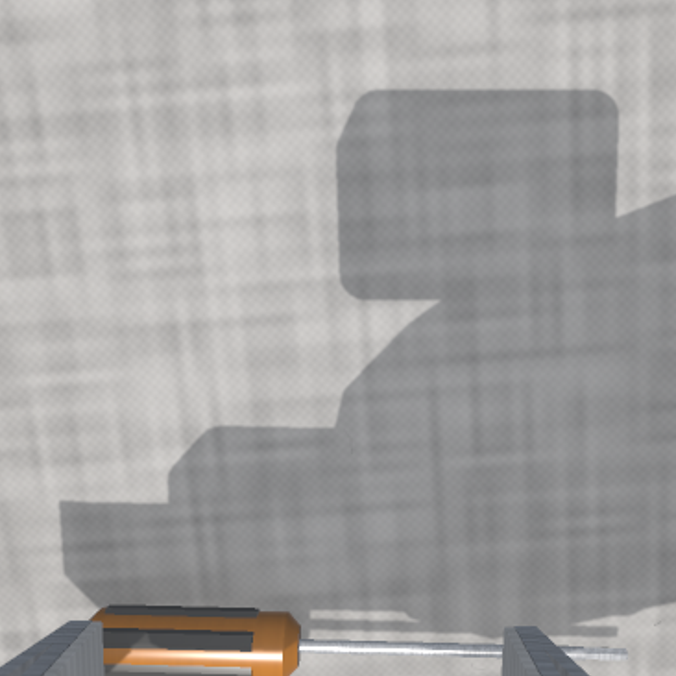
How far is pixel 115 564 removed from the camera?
137 mm

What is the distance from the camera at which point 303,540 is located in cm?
13.5

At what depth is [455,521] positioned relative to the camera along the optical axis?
13.3 centimetres

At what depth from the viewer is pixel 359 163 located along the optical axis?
5.18 inches

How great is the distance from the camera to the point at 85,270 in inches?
5.31

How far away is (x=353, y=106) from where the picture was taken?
0.131 m

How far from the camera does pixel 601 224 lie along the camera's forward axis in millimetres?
130

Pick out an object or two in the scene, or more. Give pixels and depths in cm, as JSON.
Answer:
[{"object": "screwdriver", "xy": [246, 645], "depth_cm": 12.1}]

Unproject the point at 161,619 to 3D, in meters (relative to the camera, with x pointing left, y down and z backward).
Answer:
(0.041, 0.066, -0.126)

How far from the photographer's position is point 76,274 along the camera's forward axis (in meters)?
0.135
